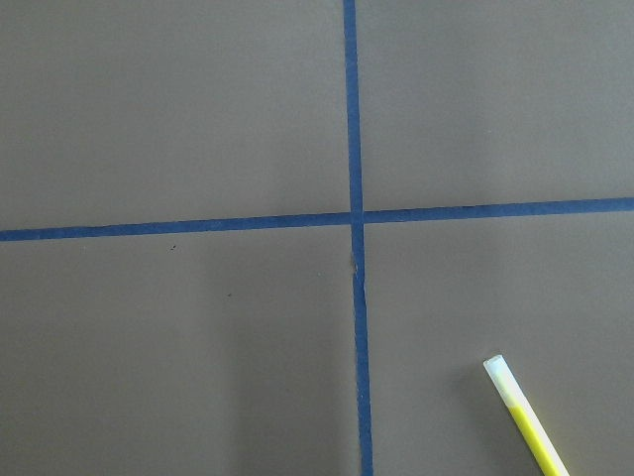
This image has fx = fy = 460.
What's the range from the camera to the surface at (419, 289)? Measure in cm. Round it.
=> 37
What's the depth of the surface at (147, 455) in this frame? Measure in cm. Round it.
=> 39
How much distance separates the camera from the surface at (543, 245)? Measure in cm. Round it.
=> 36
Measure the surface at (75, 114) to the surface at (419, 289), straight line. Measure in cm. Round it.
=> 34
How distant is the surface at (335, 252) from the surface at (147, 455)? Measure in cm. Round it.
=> 23
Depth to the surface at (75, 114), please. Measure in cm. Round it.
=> 42
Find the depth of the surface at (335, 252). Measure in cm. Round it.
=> 38
